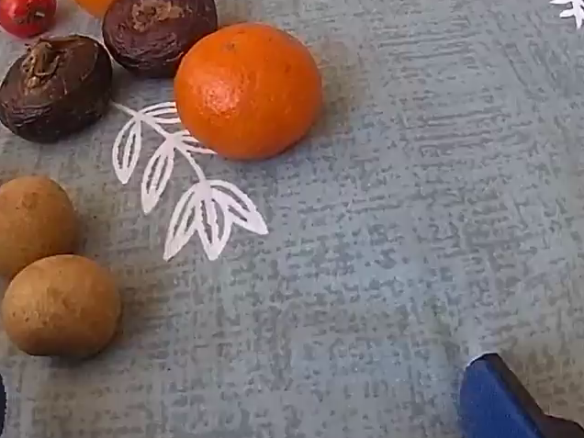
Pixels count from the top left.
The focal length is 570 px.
Prompt: Before I do anything, I need to know how wide the large orange at column 250, row 88 is. (Unit: inches) Number only.
Response: 1.5

Prompt: From the camera, how far is the large orange at column 250, row 88 (inches)? Number only.
Response: 5.5

Prompt: distance from camera to the brown fruit at column 30, row 221 (inches)? Number only.
Response: 5.4

